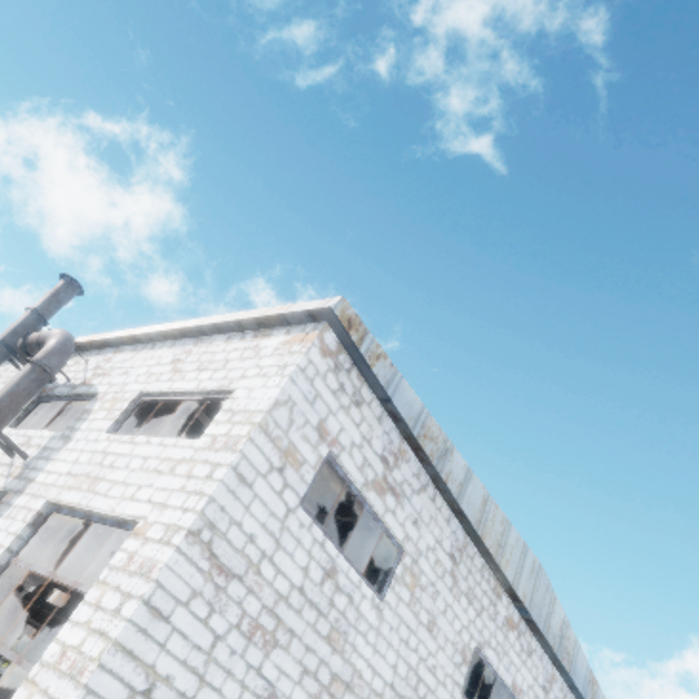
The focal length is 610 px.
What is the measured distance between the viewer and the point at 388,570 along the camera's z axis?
1133cm

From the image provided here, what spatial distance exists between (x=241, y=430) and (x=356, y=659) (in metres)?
4.49

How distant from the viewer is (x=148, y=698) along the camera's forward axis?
24.0 feet

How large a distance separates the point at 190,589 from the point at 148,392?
188 inches

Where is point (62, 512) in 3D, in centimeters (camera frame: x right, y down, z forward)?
(-484, 277, 1011)

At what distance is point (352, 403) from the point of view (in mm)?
10683

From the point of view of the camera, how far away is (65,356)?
42.7 feet

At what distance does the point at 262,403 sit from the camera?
30.5ft

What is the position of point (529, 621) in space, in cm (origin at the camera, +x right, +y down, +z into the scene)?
(429, 659, 1517)

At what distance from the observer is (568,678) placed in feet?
54.6

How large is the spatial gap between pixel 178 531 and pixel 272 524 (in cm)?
155

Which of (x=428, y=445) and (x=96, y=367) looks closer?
(x=428, y=445)

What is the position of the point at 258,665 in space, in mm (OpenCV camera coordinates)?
(-1303, 4467, 8685)

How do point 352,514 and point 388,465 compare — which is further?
point 352,514

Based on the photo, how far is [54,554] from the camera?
36.1 ft

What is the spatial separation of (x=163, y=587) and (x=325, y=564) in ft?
10.0

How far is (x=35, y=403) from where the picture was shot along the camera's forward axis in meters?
14.6

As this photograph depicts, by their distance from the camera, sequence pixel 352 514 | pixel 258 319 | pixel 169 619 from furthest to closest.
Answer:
pixel 352 514 → pixel 258 319 → pixel 169 619

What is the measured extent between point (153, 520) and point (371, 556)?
10.9m

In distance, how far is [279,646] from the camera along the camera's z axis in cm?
902

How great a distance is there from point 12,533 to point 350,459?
5.81 m

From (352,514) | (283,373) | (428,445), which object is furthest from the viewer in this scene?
(352,514)

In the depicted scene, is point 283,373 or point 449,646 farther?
point 449,646
